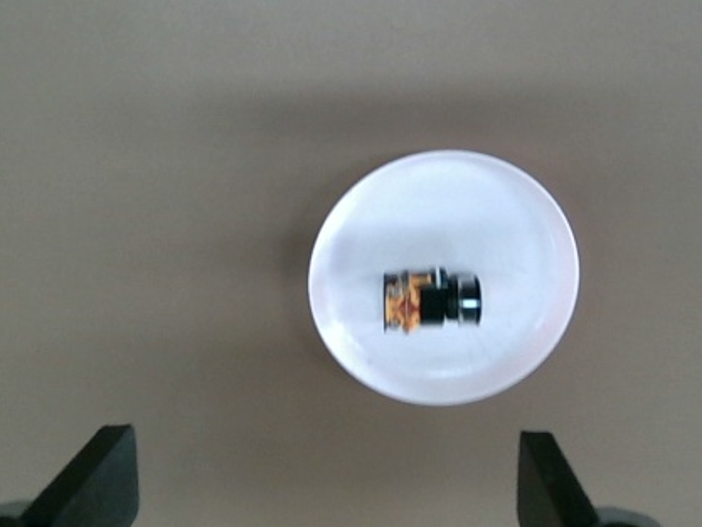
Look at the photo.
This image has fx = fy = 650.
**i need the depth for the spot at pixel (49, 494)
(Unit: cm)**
12.4cm

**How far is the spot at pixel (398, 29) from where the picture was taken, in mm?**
404mm

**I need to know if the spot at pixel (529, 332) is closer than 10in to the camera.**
Nope

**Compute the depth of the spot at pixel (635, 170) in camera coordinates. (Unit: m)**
0.435m

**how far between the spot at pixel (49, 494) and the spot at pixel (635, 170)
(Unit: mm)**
413mm

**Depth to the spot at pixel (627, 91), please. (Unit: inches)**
16.4in

